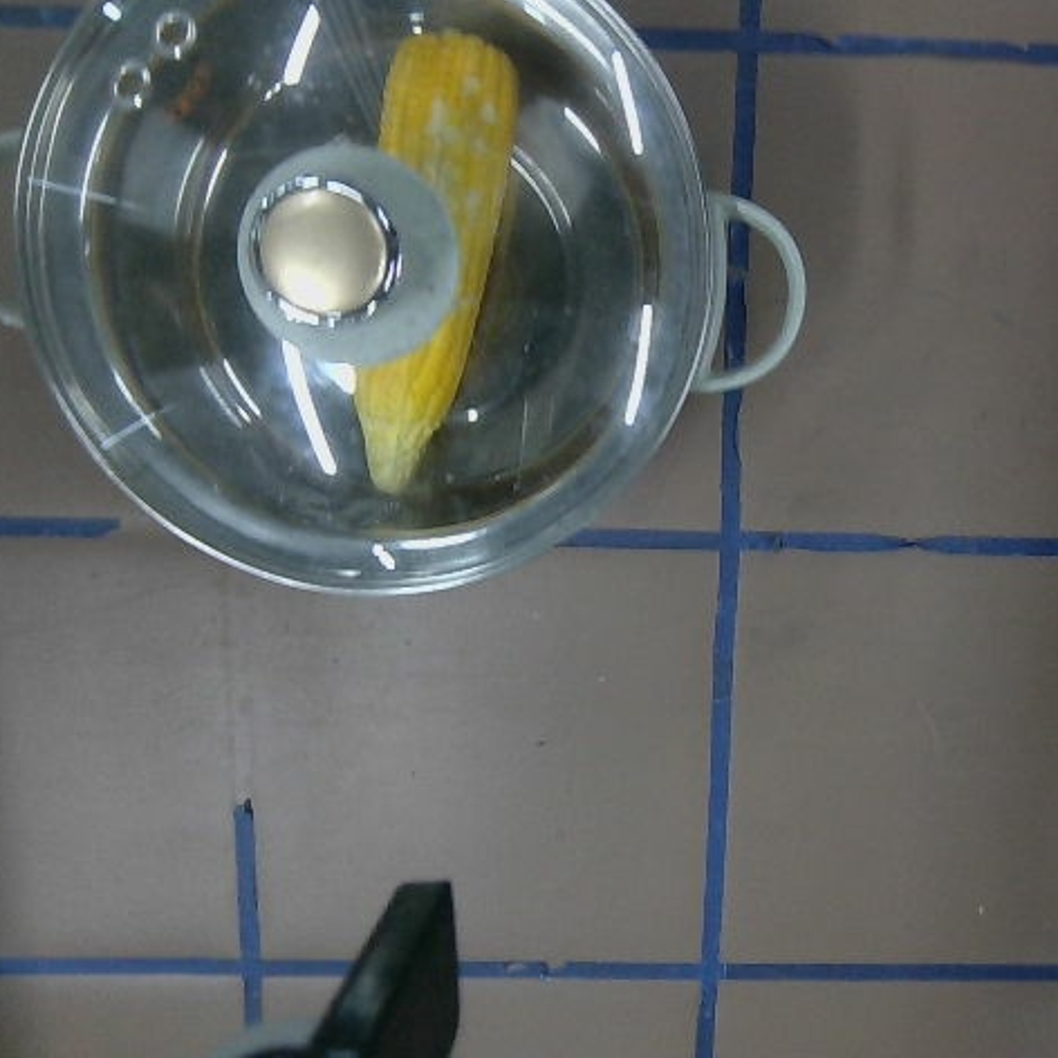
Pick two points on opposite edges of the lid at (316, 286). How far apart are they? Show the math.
True size ≈ 24.1 cm
Opposite edges: (25, 286), (709, 286)
Size in the image = 709 − 25 = 684 px
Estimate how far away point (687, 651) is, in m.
0.532
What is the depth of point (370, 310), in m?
0.313
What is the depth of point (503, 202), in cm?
45.0
